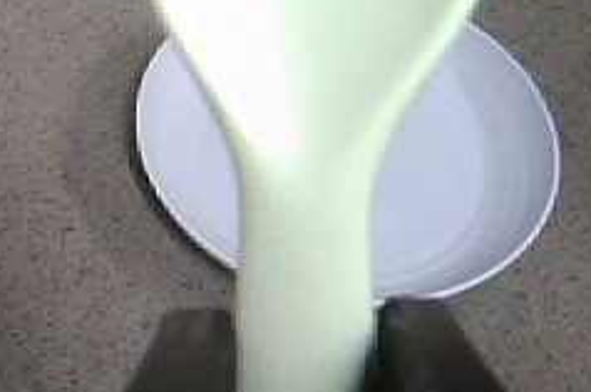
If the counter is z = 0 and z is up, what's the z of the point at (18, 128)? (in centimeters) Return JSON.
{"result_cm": 0.0}

